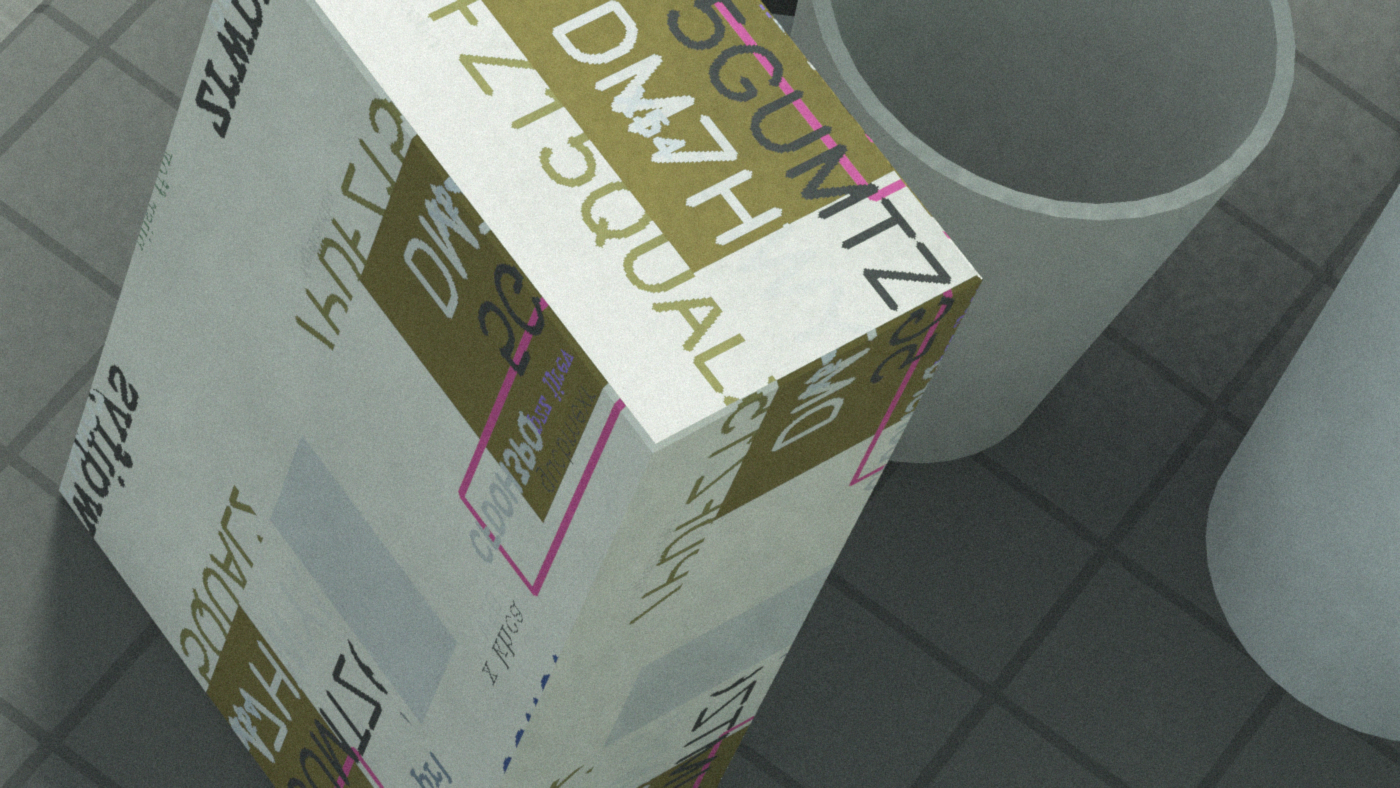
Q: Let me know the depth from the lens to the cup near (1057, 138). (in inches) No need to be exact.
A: 42 inches
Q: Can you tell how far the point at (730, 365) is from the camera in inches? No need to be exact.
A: 34 inches
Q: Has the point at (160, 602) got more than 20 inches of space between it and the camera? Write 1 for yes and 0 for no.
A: 1
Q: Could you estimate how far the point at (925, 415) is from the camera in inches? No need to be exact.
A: 41 inches
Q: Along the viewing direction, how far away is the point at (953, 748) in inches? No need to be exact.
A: 40 inches
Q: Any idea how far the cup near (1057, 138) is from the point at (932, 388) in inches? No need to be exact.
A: 2 inches
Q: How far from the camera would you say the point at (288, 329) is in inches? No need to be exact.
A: 36 inches
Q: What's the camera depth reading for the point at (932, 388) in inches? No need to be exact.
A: 41 inches
